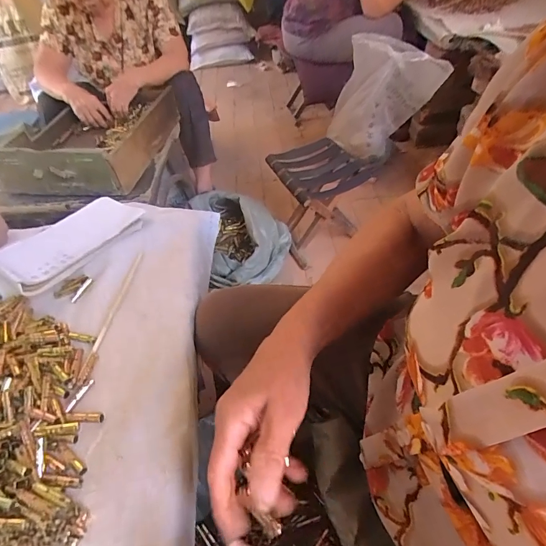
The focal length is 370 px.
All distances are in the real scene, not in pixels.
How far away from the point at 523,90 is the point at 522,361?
0.16 m

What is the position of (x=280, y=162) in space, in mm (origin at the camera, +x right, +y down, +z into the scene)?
(25, -358, 1191)

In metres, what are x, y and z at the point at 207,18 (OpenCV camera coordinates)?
(-0.417, -1.617, 2.342)

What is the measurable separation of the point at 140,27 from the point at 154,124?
0.43m

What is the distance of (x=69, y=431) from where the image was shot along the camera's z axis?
37.1cm

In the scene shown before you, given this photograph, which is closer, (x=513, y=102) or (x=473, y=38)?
(x=513, y=102)

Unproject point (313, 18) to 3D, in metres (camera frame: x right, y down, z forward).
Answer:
(0.177, -1.101, 1.595)

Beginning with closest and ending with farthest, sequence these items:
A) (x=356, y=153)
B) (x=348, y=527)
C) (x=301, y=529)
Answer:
(x=348, y=527)
(x=301, y=529)
(x=356, y=153)

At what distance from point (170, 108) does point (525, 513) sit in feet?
4.06

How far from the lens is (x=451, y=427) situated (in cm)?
20.8

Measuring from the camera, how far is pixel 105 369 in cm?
41.5

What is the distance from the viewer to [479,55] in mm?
1283

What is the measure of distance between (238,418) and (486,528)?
16.4cm

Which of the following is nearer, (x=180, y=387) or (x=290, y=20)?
(x=180, y=387)

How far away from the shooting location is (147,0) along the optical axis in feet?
3.90

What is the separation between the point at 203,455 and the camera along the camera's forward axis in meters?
0.49

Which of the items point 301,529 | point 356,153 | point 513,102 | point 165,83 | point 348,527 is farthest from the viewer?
point 356,153

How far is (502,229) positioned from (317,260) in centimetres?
105.7

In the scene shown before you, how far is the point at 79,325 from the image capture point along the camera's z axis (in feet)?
1.54

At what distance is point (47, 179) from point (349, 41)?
1.52 metres

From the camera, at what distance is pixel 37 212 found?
929mm

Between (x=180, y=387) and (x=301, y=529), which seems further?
(x=301, y=529)

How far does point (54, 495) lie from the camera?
0.33m
